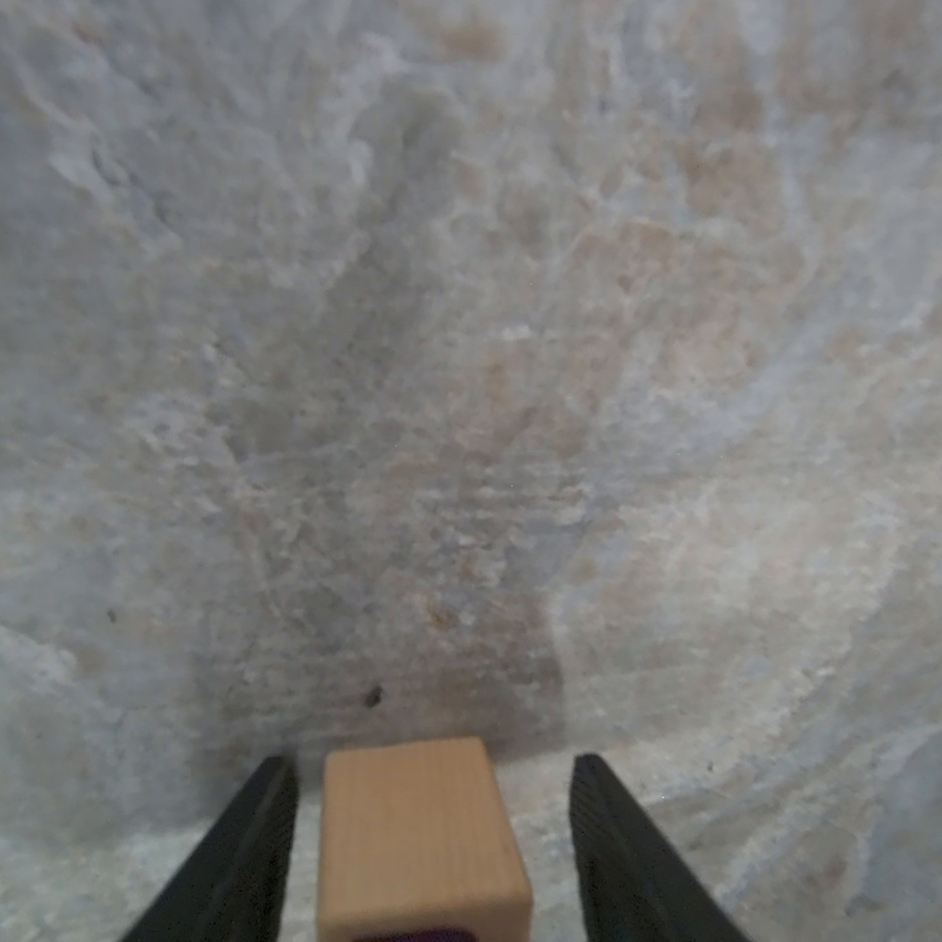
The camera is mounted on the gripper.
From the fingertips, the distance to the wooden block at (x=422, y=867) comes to 2 centimetres.
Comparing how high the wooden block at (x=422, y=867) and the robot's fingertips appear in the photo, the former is lower.
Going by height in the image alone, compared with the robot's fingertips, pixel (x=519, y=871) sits lower.
